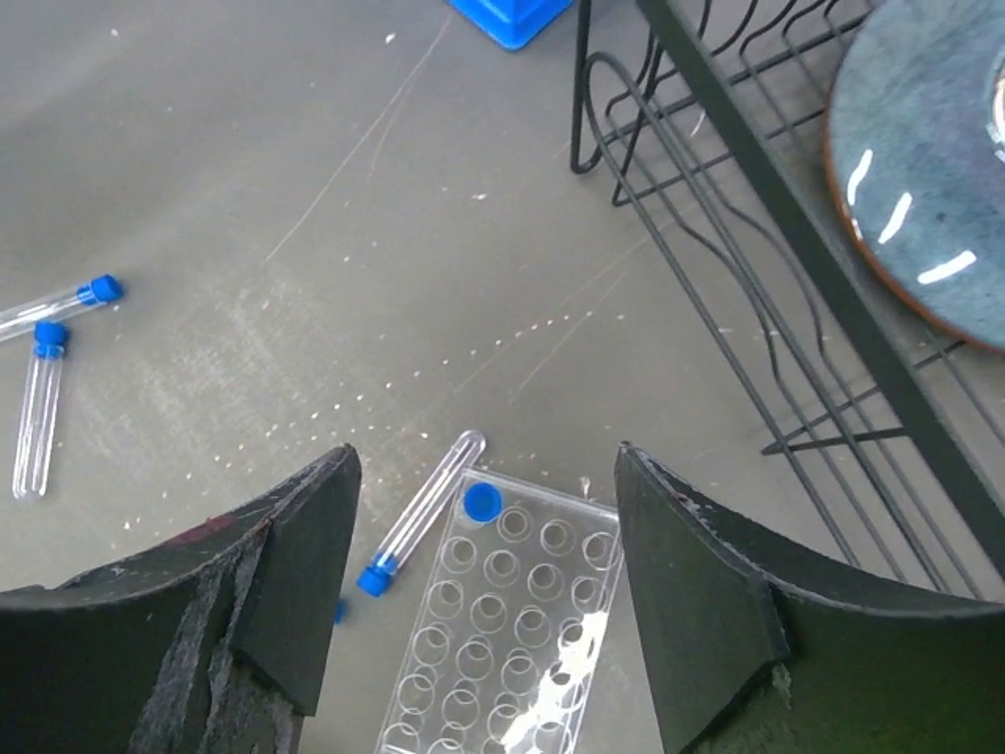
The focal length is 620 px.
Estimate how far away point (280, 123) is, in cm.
33.8
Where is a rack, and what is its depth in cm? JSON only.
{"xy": [518, 635], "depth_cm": 27.4}
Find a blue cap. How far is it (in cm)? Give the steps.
Pixel: (481, 501)
Edge pixels: (482, 481), (482, 523)
Size in the image = 523 − 481 = 42 px
Actual size ≈ 1.5 cm
Distance from the camera = focal length × actual size / size in the image = 620 × 1.5 / 42 = 22.1 cm
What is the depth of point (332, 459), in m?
0.134
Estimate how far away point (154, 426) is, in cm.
30.3
